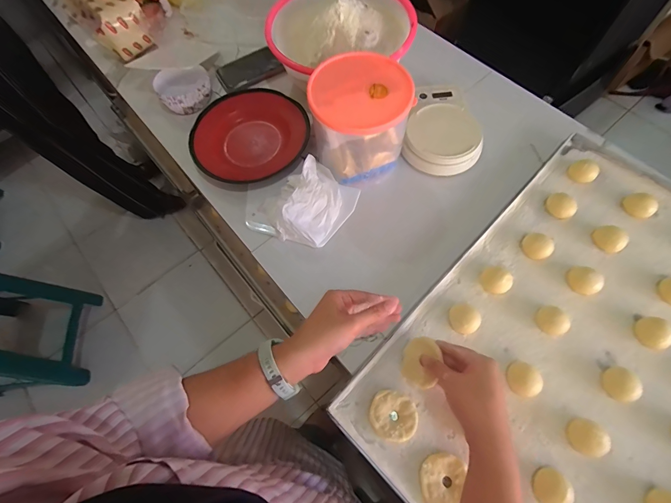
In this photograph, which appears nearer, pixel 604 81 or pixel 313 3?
pixel 313 3

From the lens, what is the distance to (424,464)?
402 millimetres

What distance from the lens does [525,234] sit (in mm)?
523

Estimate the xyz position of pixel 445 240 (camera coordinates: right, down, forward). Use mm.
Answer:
(173, -17, 526)

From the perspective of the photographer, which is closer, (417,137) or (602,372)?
(602,372)

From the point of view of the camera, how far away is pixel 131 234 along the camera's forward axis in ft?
4.96

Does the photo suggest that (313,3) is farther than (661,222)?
Yes

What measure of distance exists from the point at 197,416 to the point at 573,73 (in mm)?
1497

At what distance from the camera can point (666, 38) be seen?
1423mm

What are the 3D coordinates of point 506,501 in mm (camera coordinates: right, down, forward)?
(149, 219, 292)

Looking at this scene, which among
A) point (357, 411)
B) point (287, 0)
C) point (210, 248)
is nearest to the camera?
point (357, 411)

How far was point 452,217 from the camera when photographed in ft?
1.77

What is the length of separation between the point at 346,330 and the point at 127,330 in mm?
1354

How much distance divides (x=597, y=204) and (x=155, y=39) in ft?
2.98

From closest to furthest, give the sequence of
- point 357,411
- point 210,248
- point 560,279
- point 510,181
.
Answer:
point 357,411 < point 560,279 < point 510,181 < point 210,248

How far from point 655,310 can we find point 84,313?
163.4 cm

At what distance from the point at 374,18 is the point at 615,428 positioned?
2.361 feet

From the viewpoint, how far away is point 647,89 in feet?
5.36

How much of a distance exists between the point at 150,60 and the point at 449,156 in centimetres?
66.0

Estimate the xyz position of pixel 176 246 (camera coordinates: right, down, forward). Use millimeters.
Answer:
(-678, -21, 1424)

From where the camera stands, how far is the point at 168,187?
1.48m

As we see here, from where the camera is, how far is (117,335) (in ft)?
4.44

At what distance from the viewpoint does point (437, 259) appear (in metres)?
0.51
